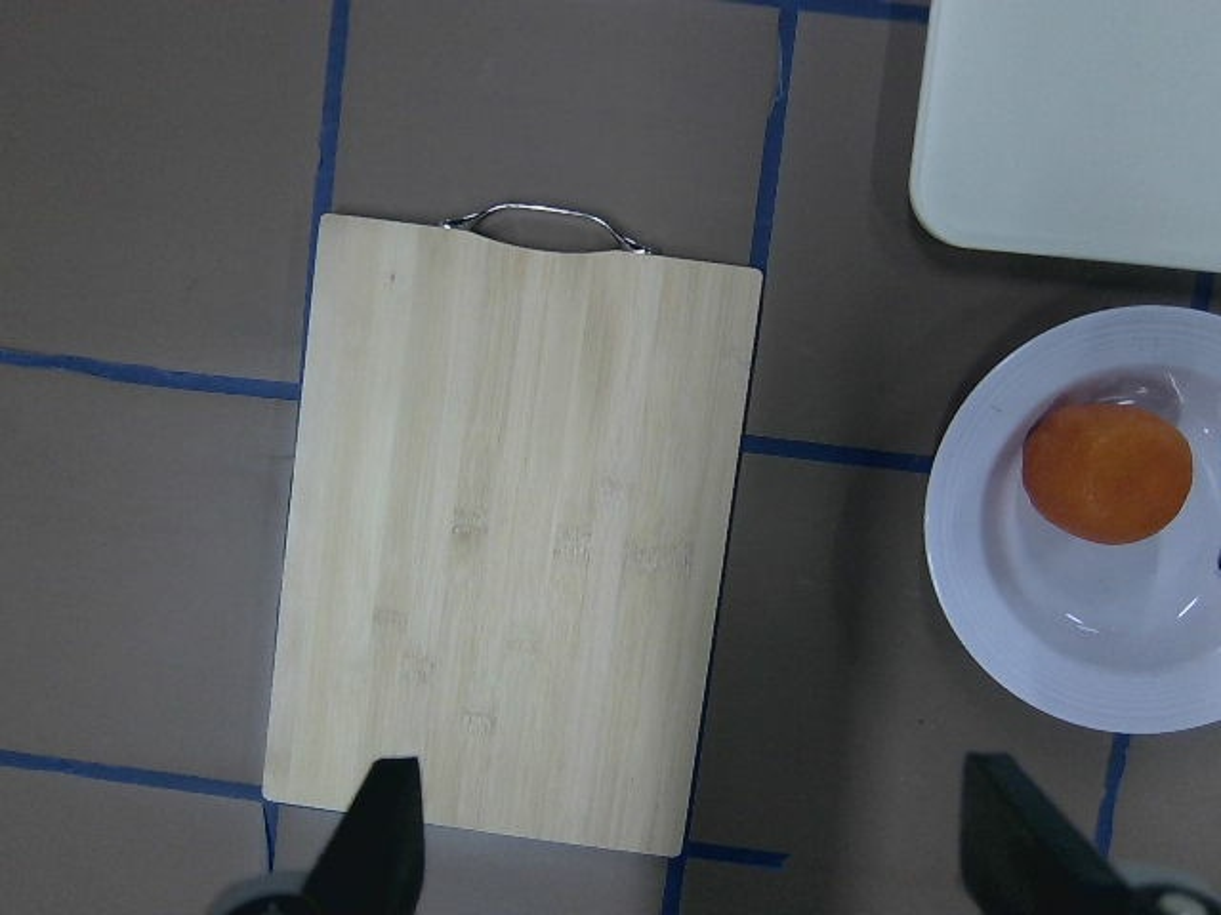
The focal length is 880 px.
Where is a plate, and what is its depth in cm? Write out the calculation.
Pixel: (1096, 633)
Opposite edges: (1073, 321), (1073, 721)
Size in pixels = 721 - 321 = 400 px
Real size: about 21.4 cm
Depth = focal length * real size / size in pixels = 880 * 21.4 / 400 = 47.1 cm
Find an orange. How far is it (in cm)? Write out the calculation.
Pixel: (1103, 466)
Opposite edges: (1107, 405), (1107, 542)
Size in pixels = 542 - 405 = 137 px
Real size: about 7.0 cm
Depth = focal length * real size / size in pixels = 880 * 7.0 / 137 = 45.0 cm
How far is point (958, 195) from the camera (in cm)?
47.0
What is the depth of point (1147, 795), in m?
0.505
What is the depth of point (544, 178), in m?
0.477
